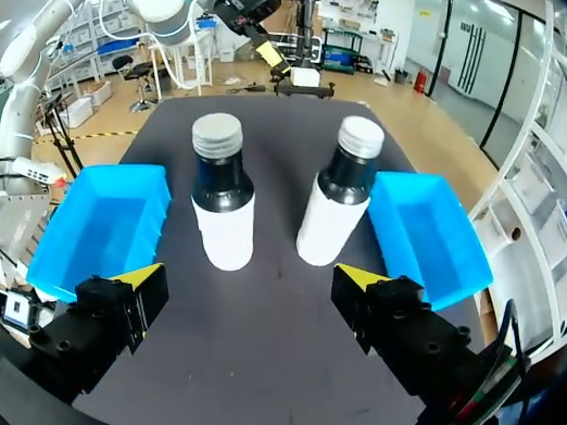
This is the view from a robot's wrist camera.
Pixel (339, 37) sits 310 cm from the camera.
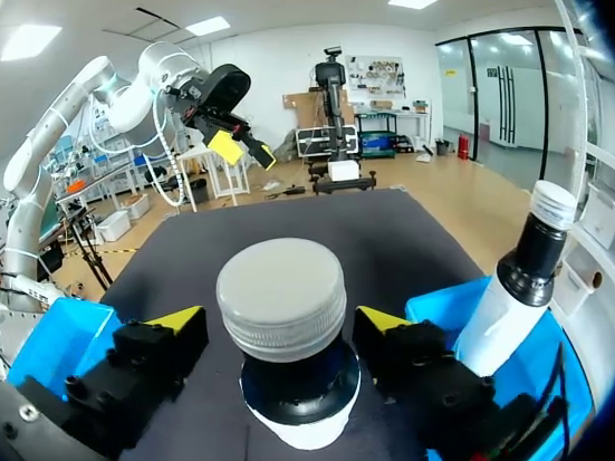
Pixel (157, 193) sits 328 cm from the camera.
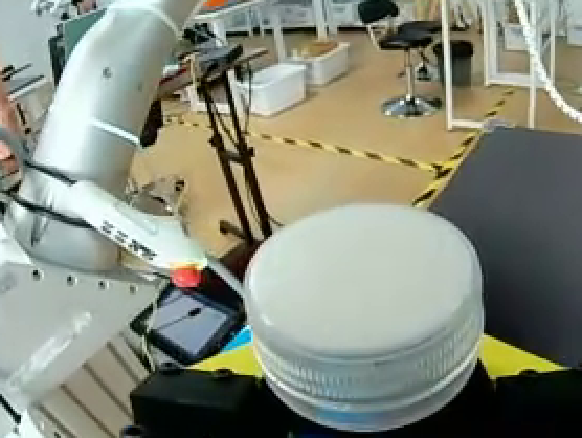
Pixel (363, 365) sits 7 cm from the camera.
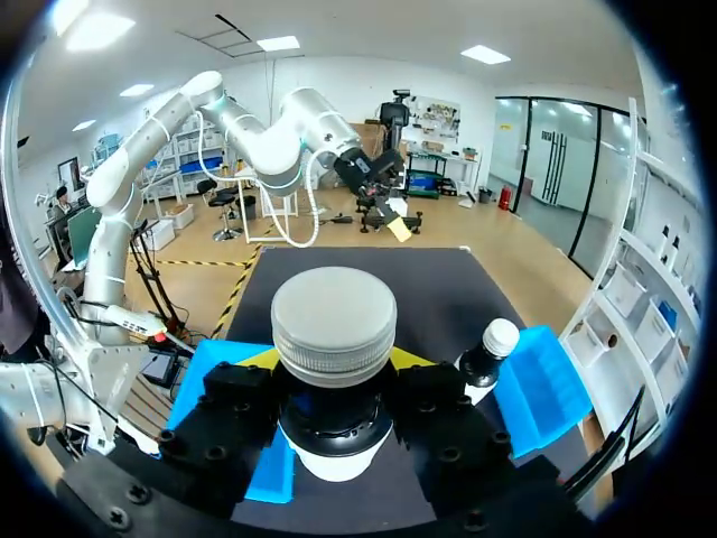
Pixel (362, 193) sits 38 cm from the camera.
